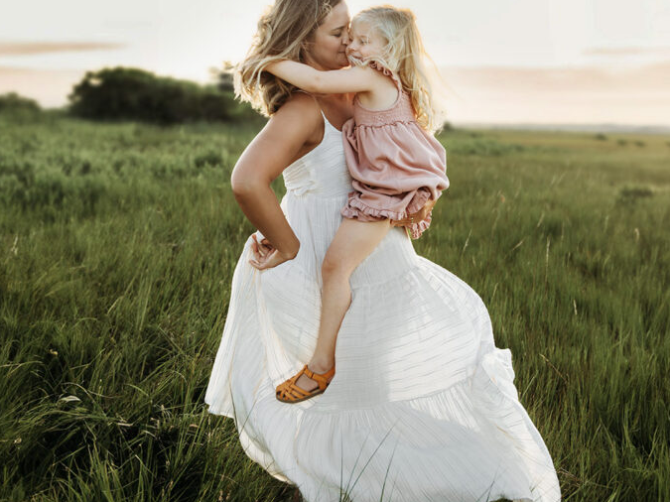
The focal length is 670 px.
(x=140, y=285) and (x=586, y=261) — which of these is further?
(x=586, y=261)

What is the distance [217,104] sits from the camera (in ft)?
83.1

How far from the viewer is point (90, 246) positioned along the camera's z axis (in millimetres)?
4610

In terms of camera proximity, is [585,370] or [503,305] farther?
[503,305]

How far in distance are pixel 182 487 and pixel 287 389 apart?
0.51m

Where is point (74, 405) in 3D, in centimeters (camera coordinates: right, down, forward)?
(-101, 60, 267)

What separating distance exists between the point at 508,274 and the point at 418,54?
2.54m

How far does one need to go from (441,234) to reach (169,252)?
2123mm

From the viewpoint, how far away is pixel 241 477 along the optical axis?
2.22 meters

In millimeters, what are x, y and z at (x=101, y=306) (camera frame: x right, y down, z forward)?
(-1242, 293, 3649)

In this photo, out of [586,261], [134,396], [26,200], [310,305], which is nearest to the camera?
[310,305]

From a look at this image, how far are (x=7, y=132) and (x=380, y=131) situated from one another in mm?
16598

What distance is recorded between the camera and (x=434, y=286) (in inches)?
86.5

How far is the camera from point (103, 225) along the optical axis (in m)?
5.45

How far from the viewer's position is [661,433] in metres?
2.57

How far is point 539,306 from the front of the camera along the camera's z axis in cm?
382

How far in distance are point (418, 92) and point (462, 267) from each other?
248 centimetres

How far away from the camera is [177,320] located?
345cm

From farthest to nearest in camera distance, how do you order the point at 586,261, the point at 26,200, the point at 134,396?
the point at 26,200 > the point at 586,261 > the point at 134,396

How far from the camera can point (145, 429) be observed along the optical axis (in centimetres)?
242

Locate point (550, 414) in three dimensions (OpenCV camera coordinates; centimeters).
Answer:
(89, 67, 274)

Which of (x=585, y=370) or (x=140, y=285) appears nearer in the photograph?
(x=585, y=370)

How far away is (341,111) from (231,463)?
124 cm
